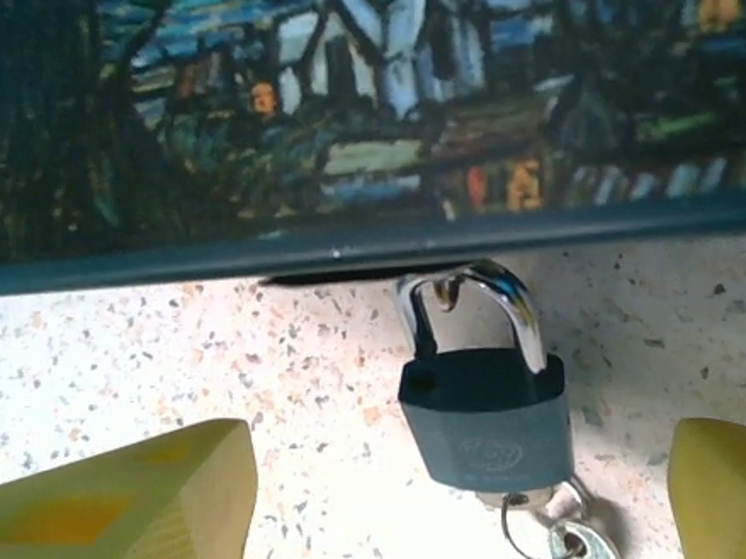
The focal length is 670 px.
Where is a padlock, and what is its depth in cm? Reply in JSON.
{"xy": [485, 410], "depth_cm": 9.4}
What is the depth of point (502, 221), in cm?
4.8
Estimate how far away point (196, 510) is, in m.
0.076
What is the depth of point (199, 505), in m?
0.077
